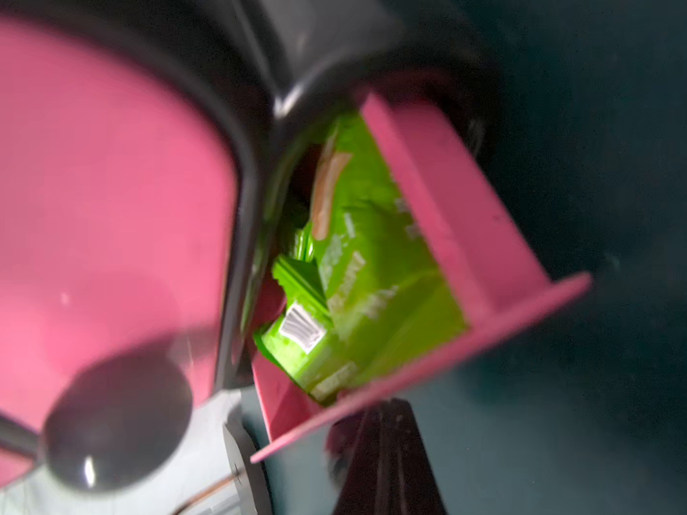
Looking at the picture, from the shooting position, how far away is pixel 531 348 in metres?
0.090

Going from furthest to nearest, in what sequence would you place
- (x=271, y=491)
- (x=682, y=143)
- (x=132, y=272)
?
(x=271, y=491) > (x=132, y=272) > (x=682, y=143)

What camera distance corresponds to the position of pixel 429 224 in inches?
2.10

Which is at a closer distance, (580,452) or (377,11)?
(377,11)

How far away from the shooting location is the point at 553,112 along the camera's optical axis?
0.074 metres

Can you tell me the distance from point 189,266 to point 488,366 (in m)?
0.092

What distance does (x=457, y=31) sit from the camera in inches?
2.45

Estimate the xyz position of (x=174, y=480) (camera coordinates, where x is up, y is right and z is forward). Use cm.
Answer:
(-36.5, -29.3, 63.8)

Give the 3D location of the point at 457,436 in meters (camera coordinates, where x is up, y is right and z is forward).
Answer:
(-0.062, 0.043, 0.122)

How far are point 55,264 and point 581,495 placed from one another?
131mm

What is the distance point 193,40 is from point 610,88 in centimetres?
8.1

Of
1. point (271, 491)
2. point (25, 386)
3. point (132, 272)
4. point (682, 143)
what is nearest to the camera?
point (682, 143)

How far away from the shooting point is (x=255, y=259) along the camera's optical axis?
97 mm

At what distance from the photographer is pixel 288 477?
342mm

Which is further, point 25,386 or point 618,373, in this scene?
point 25,386

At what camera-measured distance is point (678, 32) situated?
5.3 cm

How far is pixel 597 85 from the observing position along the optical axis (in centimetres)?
6.5

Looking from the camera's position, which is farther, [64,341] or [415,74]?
[64,341]

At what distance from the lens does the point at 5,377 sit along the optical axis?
0.091 metres

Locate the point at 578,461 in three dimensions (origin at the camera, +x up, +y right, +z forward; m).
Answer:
(-0.050, 0.062, 0.083)

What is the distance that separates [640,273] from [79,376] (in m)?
0.139
